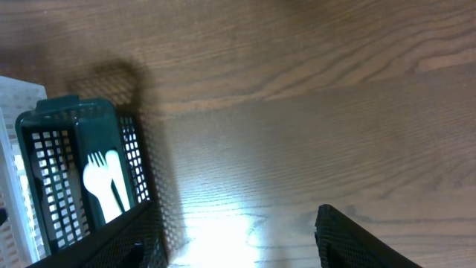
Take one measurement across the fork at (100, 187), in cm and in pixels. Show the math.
Real span ≈ 3.6 cm
Opposite edges: (90, 191), (111, 184)
Apparent span = √((111 - 90)² + (191 - 184)²) = 22 px
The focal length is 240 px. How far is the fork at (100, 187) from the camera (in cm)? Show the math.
Depth = focal length · real span / apparent span = 240 · 3.6 / 22 = 39.3 cm
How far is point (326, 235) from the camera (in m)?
0.085
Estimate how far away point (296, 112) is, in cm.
36.2
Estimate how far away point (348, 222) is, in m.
0.075
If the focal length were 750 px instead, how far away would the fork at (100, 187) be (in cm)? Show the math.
Depth = focal length · real span / apparent span = 750 · 3.6 / 22 = 122.7 cm
